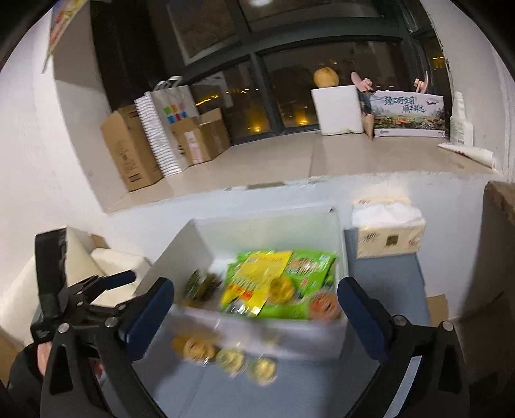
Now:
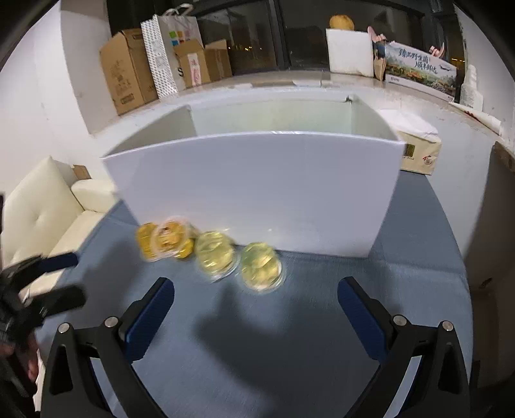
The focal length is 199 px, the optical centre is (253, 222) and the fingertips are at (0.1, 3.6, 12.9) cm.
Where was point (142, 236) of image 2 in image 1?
[176, 344]
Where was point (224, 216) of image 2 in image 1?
[235, 336]
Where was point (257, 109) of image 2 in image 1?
[252, 224]
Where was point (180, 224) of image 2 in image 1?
[203, 342]
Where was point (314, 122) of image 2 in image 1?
[303, 232]
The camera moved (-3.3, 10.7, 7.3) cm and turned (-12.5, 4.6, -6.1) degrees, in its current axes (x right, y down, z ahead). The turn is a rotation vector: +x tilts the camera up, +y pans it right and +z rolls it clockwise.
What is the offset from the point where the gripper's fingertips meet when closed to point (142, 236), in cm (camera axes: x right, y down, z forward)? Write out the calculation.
Match in image 1: (176, 344)
Lens distortion: too large to triangulate
Depth: about 20.2 cm
Right of the camera: about -12.9 cm
Down from the camera: about 1.6 cm
Offset = (right, down, depth) - fingertips = (-12.9, 1.6, 20.2) - (0.1, 3.6, 12.9) = (-13.0, -2.0, 7.3) cm
Between the fingers? no
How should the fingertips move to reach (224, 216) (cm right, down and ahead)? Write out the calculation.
Match in image 1: (235, 336)
Lens distortion: too large to triangulate
Depth: about 17.9 cm
Right of the camera = (x - centre x) * depth / focal length = (224 - 253) * 17.9 / 199 = -2.6 cm
Down from the camera = (y - centre y) * depth / focal length = (216 - 222) * 17.9 / 199 = -0.5 cm
Offset = (right, down, depth) - fingertips = (-2.6, -0.5, 17.9) - (0.1, 3.6, 12.9) = (-2.7, -4.1, 5.0) cm
Between the fingers? no
